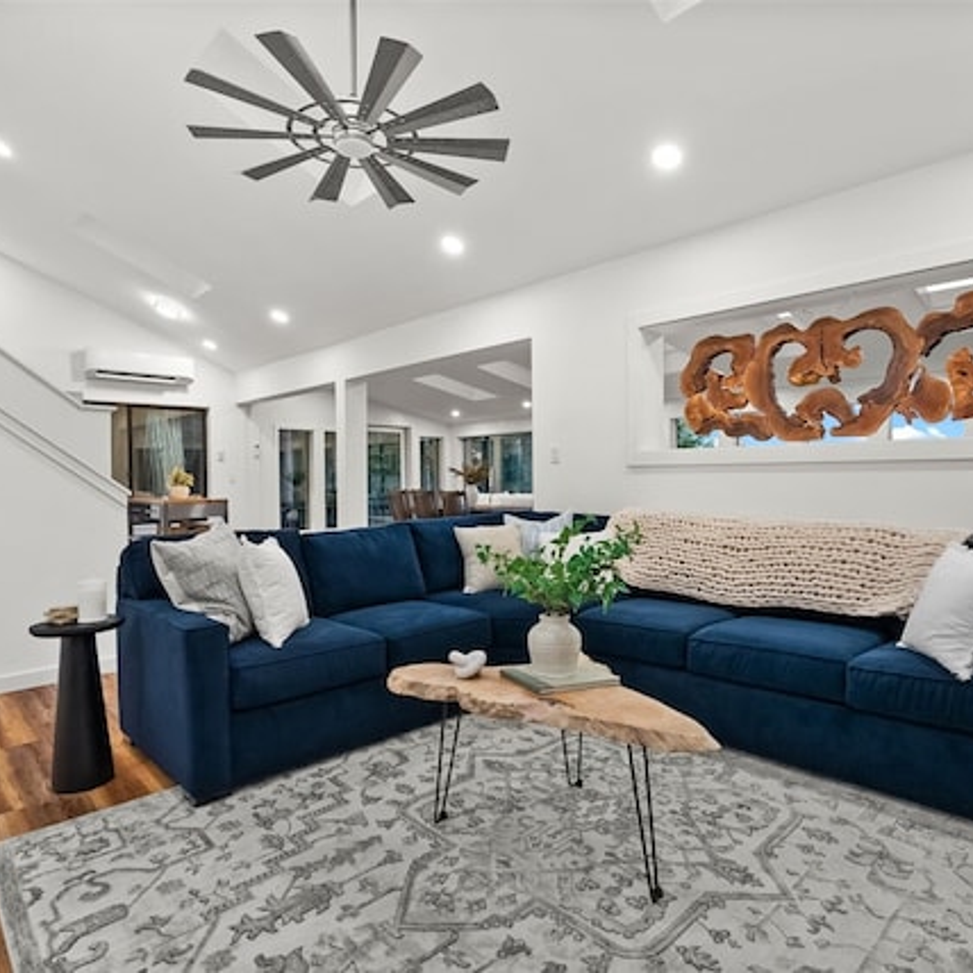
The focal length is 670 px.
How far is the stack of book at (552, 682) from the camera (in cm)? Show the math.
Opposite edges: (500, 670), (619, 683)
Actual size ≈ 38.0 cm
Apparent size = √((619 − 500)² + (683 − 670)²) = 120 px
Distance from the camera = focal length × actual size / apparent size = 670 × 38.0 / 120 = 212.2 cm
